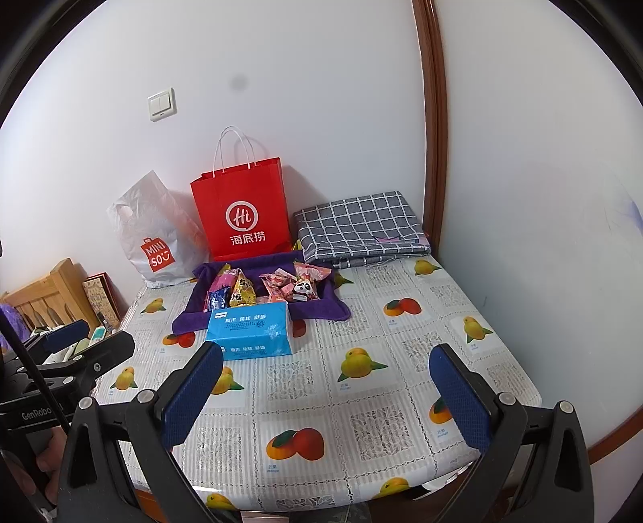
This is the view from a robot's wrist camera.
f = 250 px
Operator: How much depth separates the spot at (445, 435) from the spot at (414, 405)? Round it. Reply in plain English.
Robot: About 5 centimeters.
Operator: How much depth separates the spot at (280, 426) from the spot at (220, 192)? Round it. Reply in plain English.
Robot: About 23 centimeters.
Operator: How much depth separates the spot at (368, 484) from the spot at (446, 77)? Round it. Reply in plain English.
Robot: About 25 centimeters.
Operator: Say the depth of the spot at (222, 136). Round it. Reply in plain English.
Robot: Roughly 57 centimeters.
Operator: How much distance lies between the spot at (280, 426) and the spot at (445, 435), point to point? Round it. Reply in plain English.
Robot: Roughly 24 centimeters.
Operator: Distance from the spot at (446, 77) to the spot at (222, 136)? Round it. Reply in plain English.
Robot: The distance is about 67 centimeters.
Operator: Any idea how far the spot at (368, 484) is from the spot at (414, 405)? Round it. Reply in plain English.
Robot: ~14 centimeters
